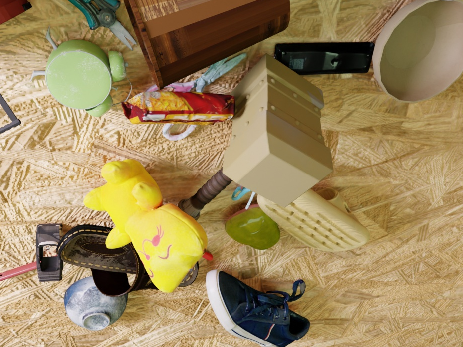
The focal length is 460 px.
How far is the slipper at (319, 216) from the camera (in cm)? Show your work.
Edge pixels: (257, 197), (368, 241)
Real span parallel to the image plane ≈ 20.5 cm
Span in the image = √((368 − 257)² + (241 − 197)²) = 119 px
Depth = focal length × real span ÷ span in the image = 460 × 20.5 ÷ 119 = 79.2 cm
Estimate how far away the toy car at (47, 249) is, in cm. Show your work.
Edge pixels: (49, 224), (49, 281)
Real span parallel to the image plane ≈ 9.1 cm
Span in the image = 281 − 224 = 57 px
Depth = focal length × real span ÷ span in the image = 460 × 9.1 ÷ 57 = 73.4 cm
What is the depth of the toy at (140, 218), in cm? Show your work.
Edge pixels: (101, 169), (195, 265)
Real span parallel to the image plane ≈ 19.5 cm
Span in the image = √((195 − 101)² + (265 − 169)²) = 134 px
Depth = focal length × real span ÷ span in the image = 460 × 19.5 ÷ 134 = 66.9 cm
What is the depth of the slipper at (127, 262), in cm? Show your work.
Edge pixels: (65, 234), (190, 284)
Real span parallel to the image plane ≈ 22.4 cm
Span in the image = √((190 − 65)² + (284 − 234)²) = 135 px
Depth = focal length × real span ÷ span in the image = 460 × 22.4 ÷ 135 = 76.3 cm
